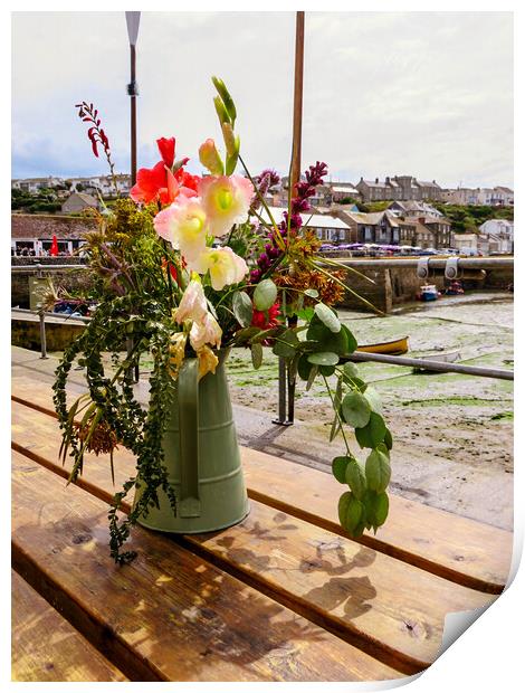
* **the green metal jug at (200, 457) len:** 0.25 m
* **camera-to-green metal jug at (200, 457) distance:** 1.30 m
